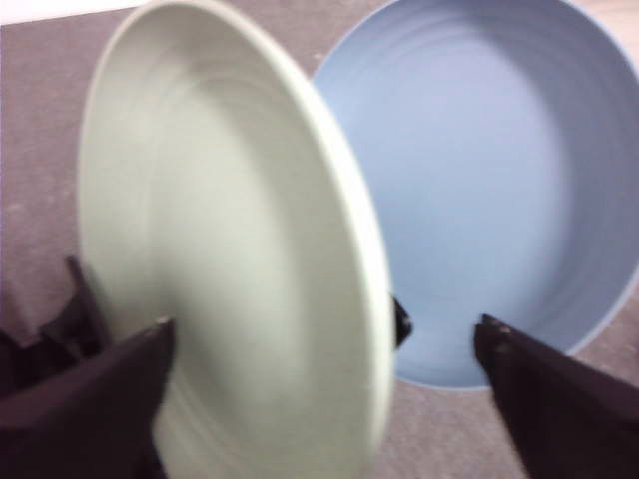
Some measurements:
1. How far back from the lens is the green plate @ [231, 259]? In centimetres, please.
19.2
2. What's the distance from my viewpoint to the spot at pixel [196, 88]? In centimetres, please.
19.0
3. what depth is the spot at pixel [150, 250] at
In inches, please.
9.1
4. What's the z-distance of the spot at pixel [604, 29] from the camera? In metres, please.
0.189
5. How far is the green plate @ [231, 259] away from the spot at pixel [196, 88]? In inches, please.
2.9
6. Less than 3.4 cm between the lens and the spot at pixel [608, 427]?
no
